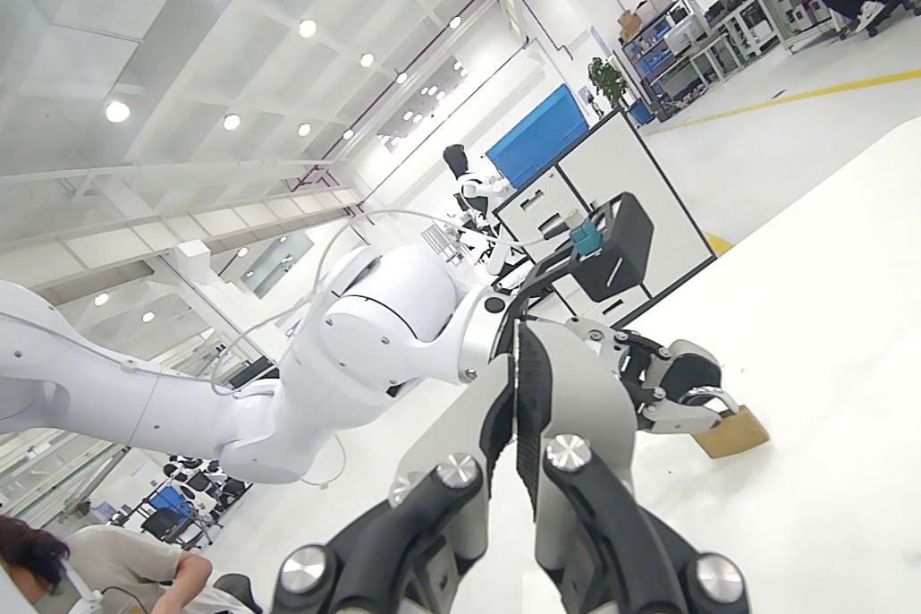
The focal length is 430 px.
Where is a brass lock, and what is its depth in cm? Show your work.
Location: (739, 430)
Edges: (696, 441), (740, 405)
Apparent span = sqrt((740 - 696)**2 + (441 - 405)**2) = 57 px
Real span ~ 4.0 cm
Distance = focal length * real span / apparent span = 430 * 4.0 / 57 = 30.2 cm
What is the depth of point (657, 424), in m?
0.284
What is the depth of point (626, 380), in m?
0.292
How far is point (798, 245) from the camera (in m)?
0.436
